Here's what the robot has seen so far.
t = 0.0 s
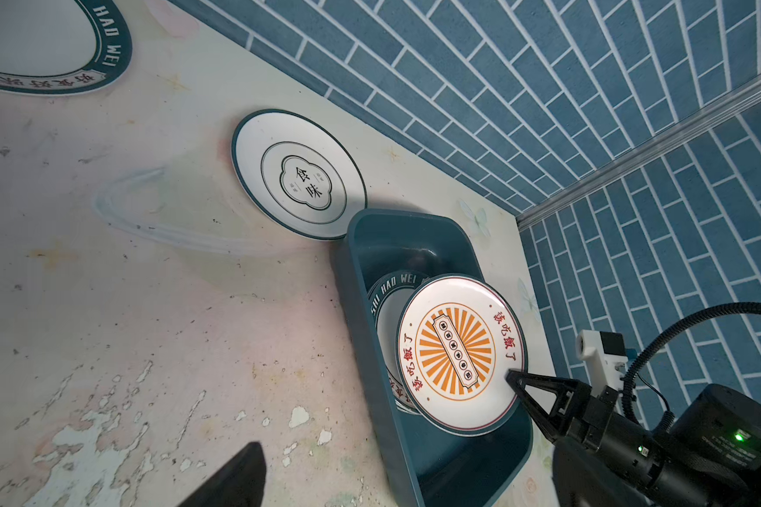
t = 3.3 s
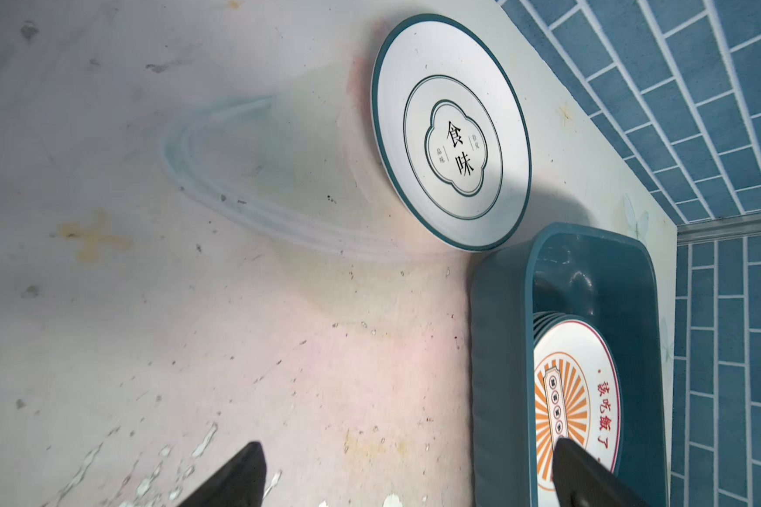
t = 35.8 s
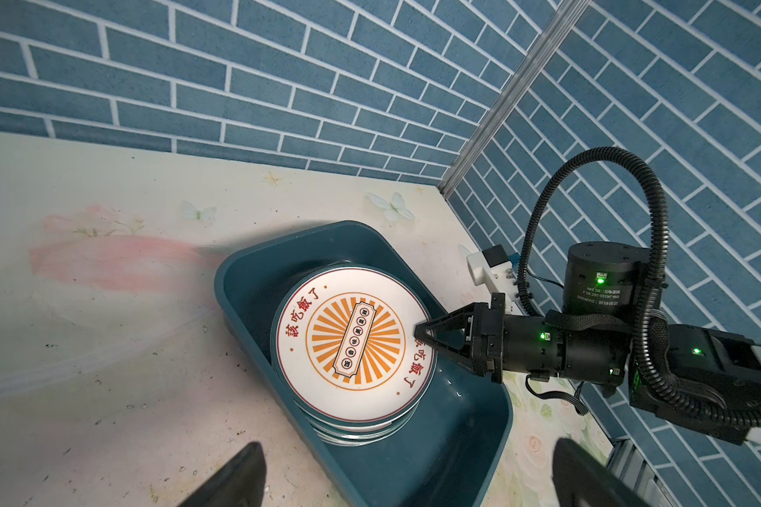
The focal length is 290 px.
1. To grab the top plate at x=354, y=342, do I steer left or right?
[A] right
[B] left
[B] left
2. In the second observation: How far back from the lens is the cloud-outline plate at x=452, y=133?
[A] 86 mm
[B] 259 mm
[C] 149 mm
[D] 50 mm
[B] 259 mm
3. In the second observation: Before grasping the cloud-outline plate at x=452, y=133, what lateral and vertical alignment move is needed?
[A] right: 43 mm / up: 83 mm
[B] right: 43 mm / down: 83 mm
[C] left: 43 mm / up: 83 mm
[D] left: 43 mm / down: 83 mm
[A] right: 43 mm / up: 83 mm
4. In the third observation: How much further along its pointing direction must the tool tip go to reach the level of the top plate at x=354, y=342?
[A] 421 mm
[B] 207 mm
[B] 207 mm
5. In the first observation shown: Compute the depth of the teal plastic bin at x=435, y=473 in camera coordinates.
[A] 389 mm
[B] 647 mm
[A] 389 mm
